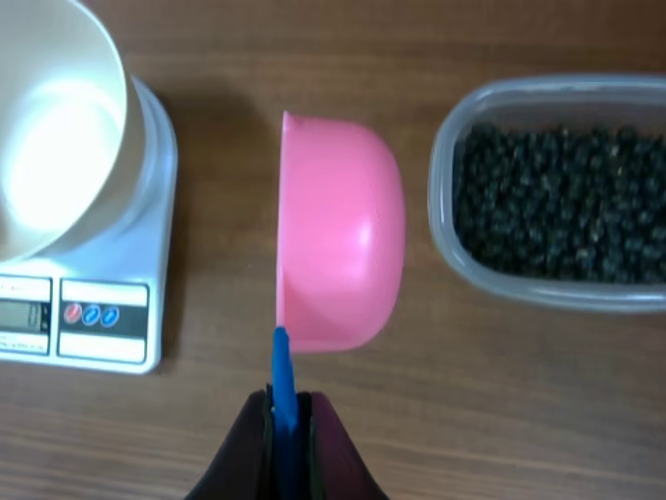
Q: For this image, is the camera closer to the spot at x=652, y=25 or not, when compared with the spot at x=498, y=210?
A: No
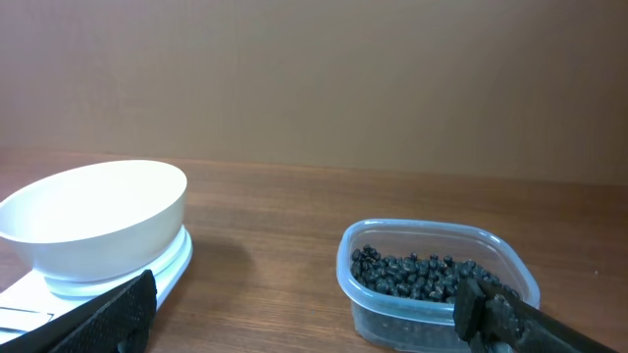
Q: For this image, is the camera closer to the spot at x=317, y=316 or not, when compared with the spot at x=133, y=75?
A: Yes
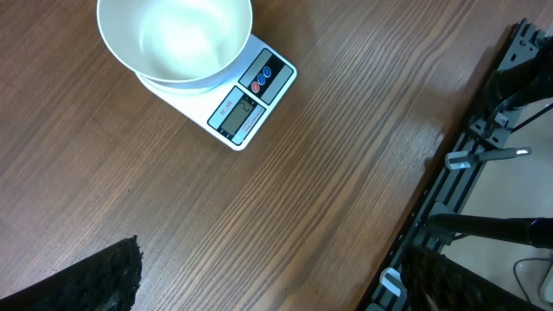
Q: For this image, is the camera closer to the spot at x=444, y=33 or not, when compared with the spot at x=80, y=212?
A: No
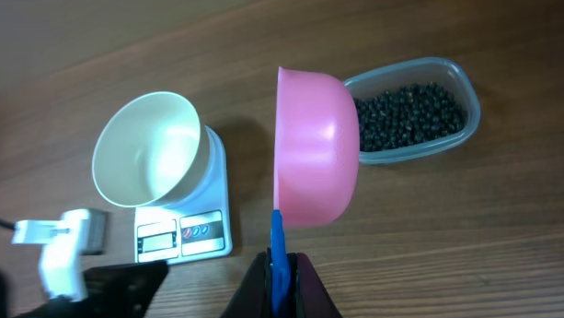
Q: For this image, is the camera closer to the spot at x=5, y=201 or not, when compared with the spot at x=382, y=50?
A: No
